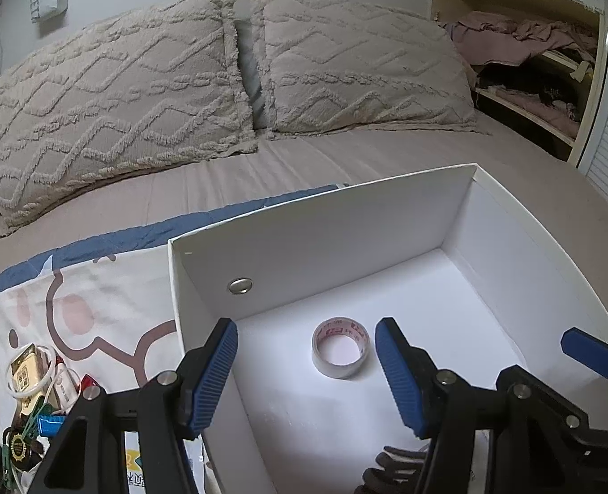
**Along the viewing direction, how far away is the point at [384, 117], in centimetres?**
60 cm

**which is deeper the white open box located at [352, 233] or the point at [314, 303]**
the point at [314, 303]

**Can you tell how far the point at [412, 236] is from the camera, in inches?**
10 in

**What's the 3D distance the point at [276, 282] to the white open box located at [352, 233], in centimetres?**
7 cm

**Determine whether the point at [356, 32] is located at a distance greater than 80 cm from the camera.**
no

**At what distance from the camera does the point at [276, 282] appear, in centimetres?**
22 cm

